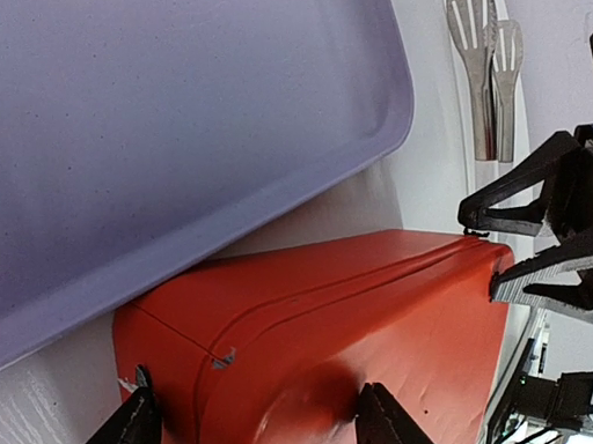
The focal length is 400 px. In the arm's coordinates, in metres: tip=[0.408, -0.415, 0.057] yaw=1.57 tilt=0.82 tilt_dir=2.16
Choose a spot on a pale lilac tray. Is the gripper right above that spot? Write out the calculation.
Pale lilac tray: at (122, 101)
Going straight down, the gripper lands at: (257, 408)
Error right in the image ≈ -0.015 m
Error up in the image ≈ 0.085 m
Image right, in the arm's axes = (cos(yaw), sin(yaw)) = (cos(1.57), sin(1.57)) = (0.001, 1.000)
Image up, in the arm's axes = (-sin(yaw), cos(yaw)) = (-1.000, 0.001)
Move = error right · image right + error up · image up = -0.015 · (0.001, 1.000) + 0.085 · (-1.000, 0.001) = (-0.085, -0.015) m
Target = tip + move = (0.408, -0.415) + (-0.085, -0.015) = (0.323, -0.430) m
Distance to move = √((-0.085)² + (-0.015)²) = 0.086 m
Lined up (within 0.02 m)? 0.086 ≥ 0.02, so no
